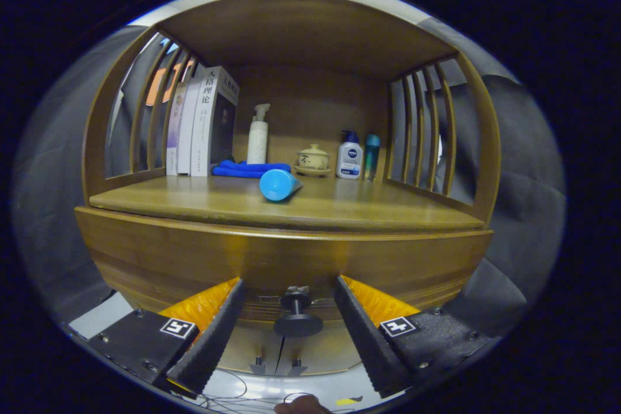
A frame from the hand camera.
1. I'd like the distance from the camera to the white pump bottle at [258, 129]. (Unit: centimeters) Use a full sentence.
In this image, the depth of the white pump bottle at [258, 129] is roughly 39.6 cm.
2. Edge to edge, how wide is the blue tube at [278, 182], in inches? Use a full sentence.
Edge to edge, the blue tube at [278, 182] spans 1.3 in.
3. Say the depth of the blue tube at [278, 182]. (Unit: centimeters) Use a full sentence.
In this image, the depth of the blue tube at [278, 182] is roughly 16.9 cm.
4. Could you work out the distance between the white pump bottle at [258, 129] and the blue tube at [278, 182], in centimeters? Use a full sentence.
Taking depth into account, the white pump bottle at [258, 129] and the blue tube at [278, 182] are 29.7 cm apart.
